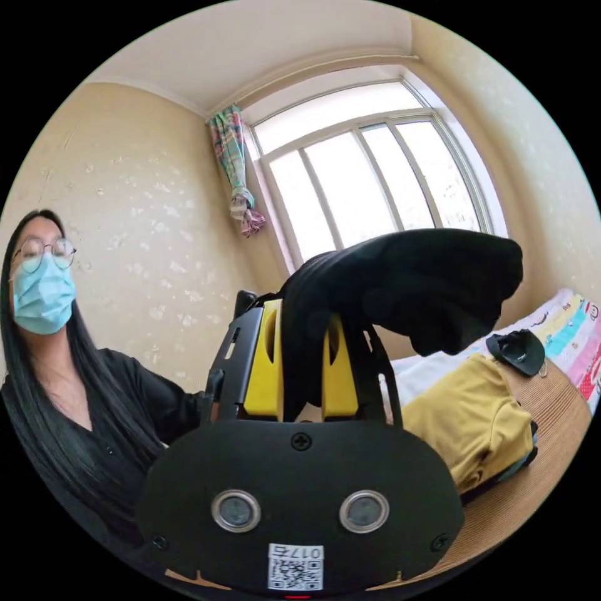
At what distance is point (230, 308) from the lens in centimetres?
126.9
